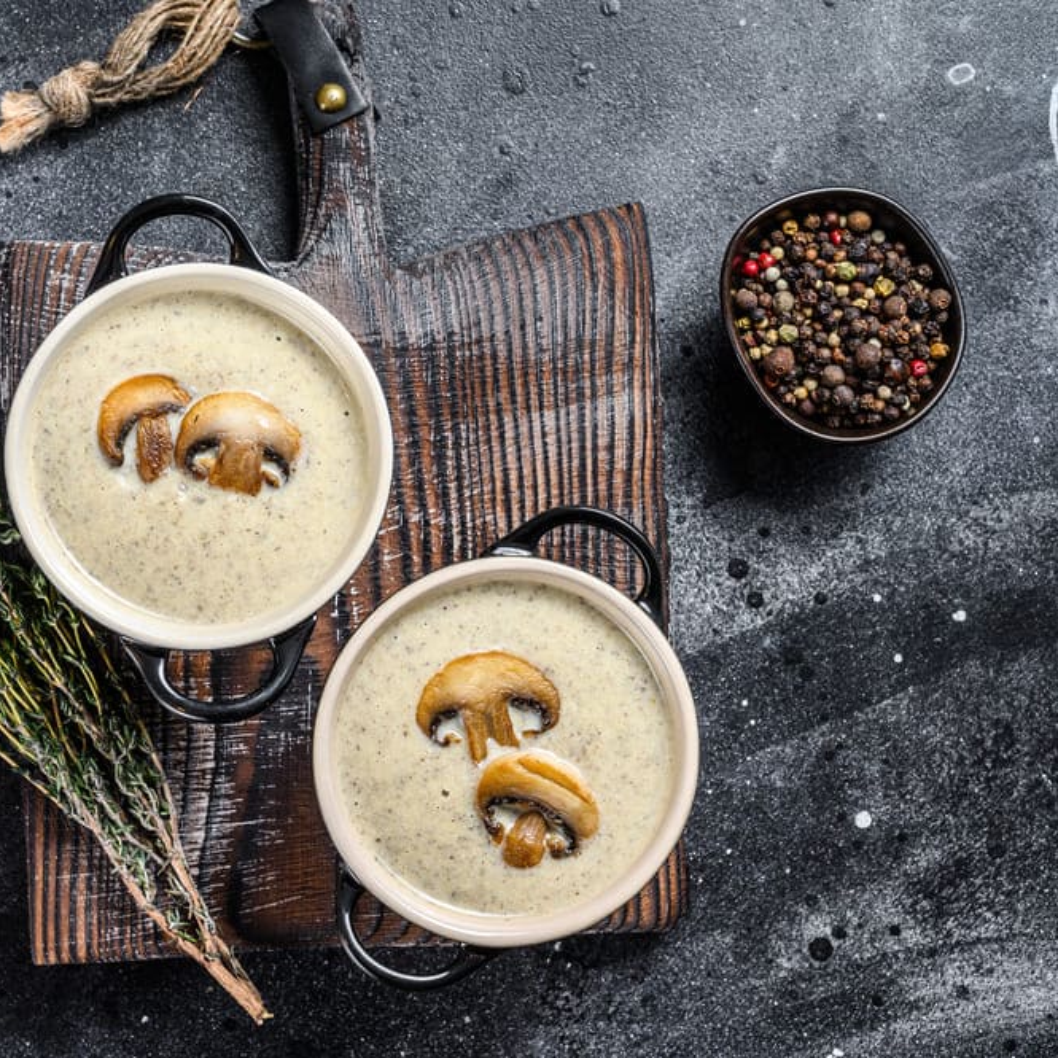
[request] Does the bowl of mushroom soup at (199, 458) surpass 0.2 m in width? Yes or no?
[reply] no
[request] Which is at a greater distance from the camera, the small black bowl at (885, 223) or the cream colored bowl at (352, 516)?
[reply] The small black bowl is the more distant one.
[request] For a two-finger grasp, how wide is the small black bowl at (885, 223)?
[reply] Approximately 0.08 m.
